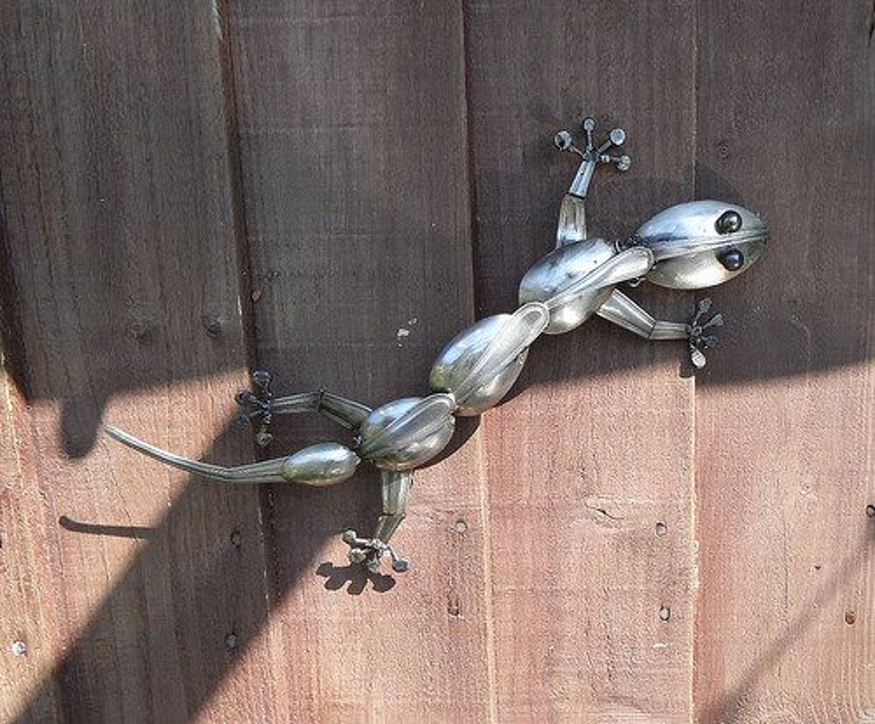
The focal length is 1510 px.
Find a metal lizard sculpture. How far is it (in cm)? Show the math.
Position in the image: (506, 345)
Endpoints: (207, 476), (742, 208)
Size in the image = √((742 − 207)² + (476 − 208)²) = 598 px
Physical size ≈ 31.7 cm
Distance from the camera = focal length × physical size ÷ size in the image = 1510 × 31.7 ÷ 598 = 80.0 cm
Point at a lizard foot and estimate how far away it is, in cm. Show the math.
Position in the image: (258, 406)
Endpoints: (256, 369), (259, 445)
Size in the image = √((259 − 256)² + (445 − 369)²) = 76 px
Physical size ≈ 4.1 cm
Distance from the camera = focal length × physical size ÷ size in the image = 1510 × 4.1 ÷ 76 = 81.5 cm
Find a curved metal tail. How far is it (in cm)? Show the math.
Position in the image: (202, 467)
Endpoints: (104, 429), (284, 480)
Size in the image = √((284 − 104)² + (480 − 429)²) = 187 px
Physical size ≈ 10.0 cm
Distance from the camera = focal length × physical size ÷ size in the image = 1510 × 10.0 ÷ 187 = 80.7 cm
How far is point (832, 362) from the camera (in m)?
0.843
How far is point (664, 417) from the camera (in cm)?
84.1
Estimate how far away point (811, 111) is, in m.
0.814
